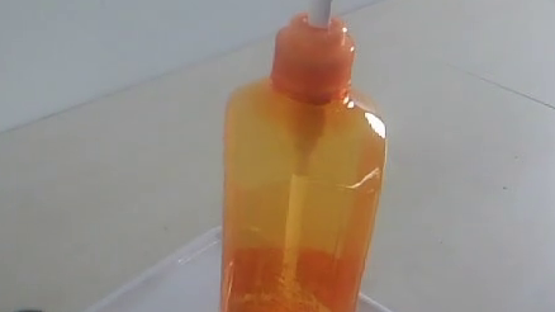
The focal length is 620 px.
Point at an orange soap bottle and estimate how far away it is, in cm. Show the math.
Position in the image: (304, 142)
Edges: (224, 180), (380, 184)
Size in the image = √((380 - 224)² + (184 - 180)²) = 156 px
True size ≈ 7.1 cm
Depth = focal length · true size / size in the image = 620 · 7.1 / 156 = 28.2 cm
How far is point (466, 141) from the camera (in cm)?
67.1
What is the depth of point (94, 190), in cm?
55.6
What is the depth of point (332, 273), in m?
0.30
